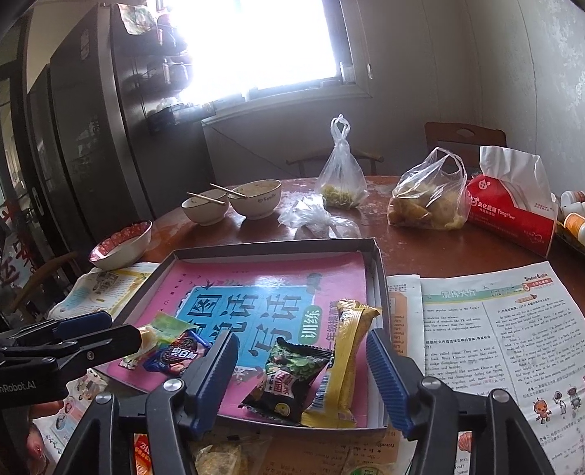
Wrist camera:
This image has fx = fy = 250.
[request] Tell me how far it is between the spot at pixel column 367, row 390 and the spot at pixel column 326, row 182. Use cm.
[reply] roughly 41.4 centimetres
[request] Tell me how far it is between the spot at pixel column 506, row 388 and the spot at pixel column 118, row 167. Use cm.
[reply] roughly 114.2 centimetres
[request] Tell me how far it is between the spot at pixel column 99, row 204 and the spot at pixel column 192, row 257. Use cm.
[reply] roughly 91.1 centimetres
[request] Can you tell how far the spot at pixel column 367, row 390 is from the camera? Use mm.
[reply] The depth is 162 millimetres.
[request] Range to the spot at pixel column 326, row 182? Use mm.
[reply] About 507 millimetres.
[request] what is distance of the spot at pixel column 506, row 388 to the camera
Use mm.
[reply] I'd estimate 128 millimetres.
